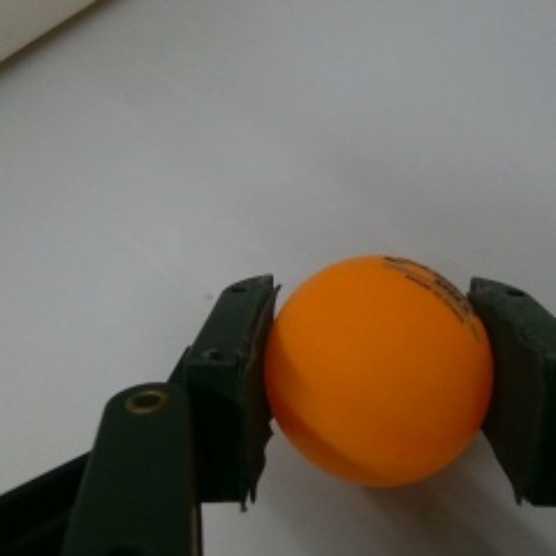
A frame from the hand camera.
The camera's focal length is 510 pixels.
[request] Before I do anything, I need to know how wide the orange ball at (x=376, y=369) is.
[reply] 3.3 centimeters
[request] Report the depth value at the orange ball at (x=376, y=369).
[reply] 6.7 centimeters
